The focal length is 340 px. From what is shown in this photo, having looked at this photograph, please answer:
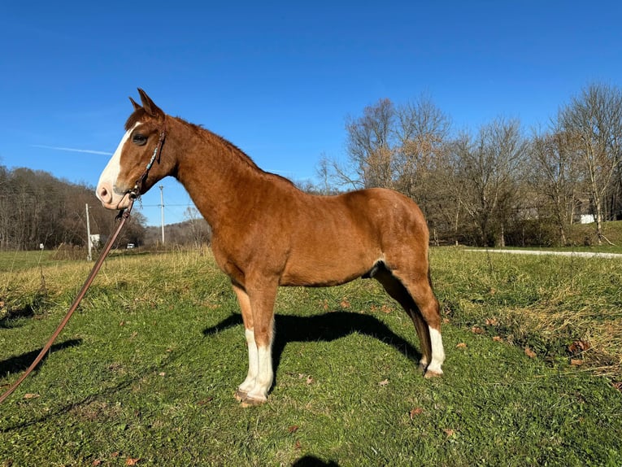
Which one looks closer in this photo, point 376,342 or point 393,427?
point 393,427

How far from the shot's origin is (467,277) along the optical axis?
7.74 meters

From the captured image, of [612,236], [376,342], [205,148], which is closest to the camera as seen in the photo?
[205,148]

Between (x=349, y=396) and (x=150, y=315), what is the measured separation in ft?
15.3

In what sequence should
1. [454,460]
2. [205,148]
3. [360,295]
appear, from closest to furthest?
[454,460], [205,148], [360,295]

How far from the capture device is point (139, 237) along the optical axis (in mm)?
34525

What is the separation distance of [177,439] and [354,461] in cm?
143

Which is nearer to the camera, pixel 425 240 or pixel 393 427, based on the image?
pixel 393 427

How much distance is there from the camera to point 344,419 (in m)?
3.02

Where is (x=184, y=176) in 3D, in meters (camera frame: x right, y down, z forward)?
(-1.17, -0.53, 3.15)

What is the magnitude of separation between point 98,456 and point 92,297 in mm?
5776

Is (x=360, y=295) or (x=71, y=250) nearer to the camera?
(x=360, y=295)

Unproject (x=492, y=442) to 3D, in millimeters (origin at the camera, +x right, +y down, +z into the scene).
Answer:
(1388, 1596, 2615)

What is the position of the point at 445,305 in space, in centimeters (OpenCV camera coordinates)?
(252, 134, 637)

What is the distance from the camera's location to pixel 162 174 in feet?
9.94

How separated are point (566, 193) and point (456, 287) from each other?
17662mm

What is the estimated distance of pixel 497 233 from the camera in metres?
22.0

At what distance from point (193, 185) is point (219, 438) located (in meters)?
2.16

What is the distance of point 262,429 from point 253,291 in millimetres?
1158

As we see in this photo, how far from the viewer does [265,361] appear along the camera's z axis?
10.6 ft

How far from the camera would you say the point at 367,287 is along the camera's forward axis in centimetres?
811

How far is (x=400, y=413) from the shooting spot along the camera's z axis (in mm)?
3050

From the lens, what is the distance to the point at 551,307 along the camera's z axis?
5338 millimetres
